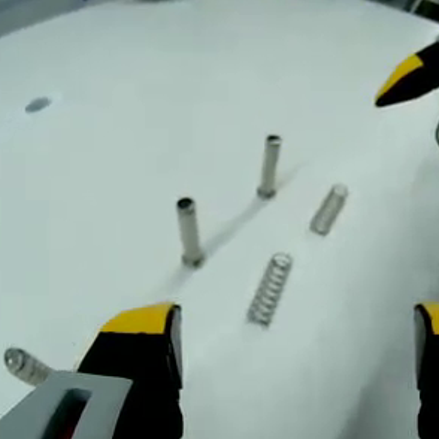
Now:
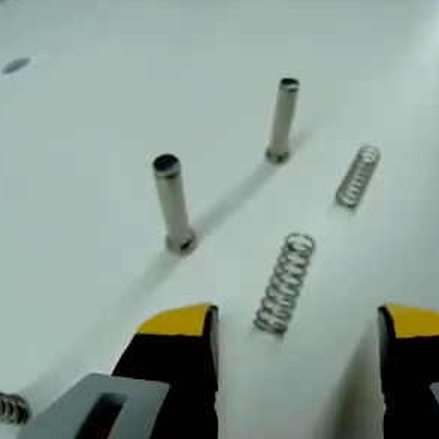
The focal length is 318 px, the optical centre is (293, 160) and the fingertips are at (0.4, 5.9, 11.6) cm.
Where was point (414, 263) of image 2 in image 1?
[371, 277]
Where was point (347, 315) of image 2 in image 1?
[317, 314]
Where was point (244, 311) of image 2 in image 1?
[238, 308]
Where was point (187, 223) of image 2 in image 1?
[199, 245]
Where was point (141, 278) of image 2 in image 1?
[163, 285]
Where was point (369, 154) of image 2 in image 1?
[339, 191]
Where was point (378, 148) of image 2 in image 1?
[347, 186]
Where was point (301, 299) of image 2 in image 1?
[281, 301]
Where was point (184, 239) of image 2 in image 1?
[196, 257]
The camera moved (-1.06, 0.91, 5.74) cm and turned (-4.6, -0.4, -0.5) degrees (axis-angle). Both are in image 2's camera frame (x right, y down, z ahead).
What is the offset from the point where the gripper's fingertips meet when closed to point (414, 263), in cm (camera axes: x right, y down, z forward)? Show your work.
Same point in image 1: (371, 277)
Lens distortion: too large to triangulate
Estimated depth ≈ 16.9 cm
Right of the camera ≈ 7.1 cm
Down from the camera ≈ 6.0 cm
Offset = (right, down, depth) - fingertips = (7.1, 6.0, 16.9) - (0.4, 5.9, 11.6) = (6.7, 0.1, 5.3) cm
Between the fingers? no
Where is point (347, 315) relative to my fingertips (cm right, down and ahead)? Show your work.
Same point in image 1: (317, 314)
Lens distortion: noticeable, but triangulation still works here
With the camera's turn undone = (317, 314) rotated by (4.6, 0.4, 0.5) degrees = (317, 284)
Disparity in y = 284 - 315 = -31 px
Pixels from centre = 284 - 160 = 124 px
Depth = (focal length × move down - pixels from centre × move ahead) / disparity = (318 × 0.91 - 124 × 5.74) / (-31) = (289.38 - 711.76) / (-31) = -422.38 / (-31) = 13.6 cm
Right of the camera ≈ 2.6 cm
Down from the camera ≈ 7.4 cm
Offset = (right, down, depth) - fingertips = (2.6, 7.4, 13.6) - (0.4, 5.9, 11.6) = (2.2, 1.5, 2.0) cm
Between the fingers? no
